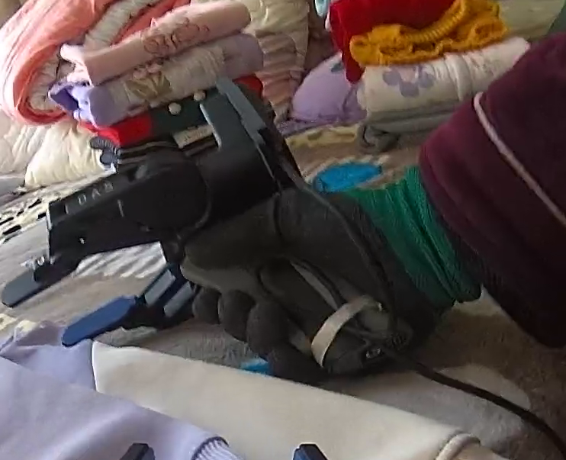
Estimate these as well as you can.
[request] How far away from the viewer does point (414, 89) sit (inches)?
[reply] Roughly 24 in.
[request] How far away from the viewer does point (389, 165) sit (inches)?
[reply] Roughly 22 in.
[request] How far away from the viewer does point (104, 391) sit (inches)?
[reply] Roughly 11 in.
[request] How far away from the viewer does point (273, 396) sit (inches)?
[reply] Roughly 9 in.
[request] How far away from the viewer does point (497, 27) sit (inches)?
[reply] Roughly 23 in.
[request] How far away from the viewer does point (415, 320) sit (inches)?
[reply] Roughly 11 in.
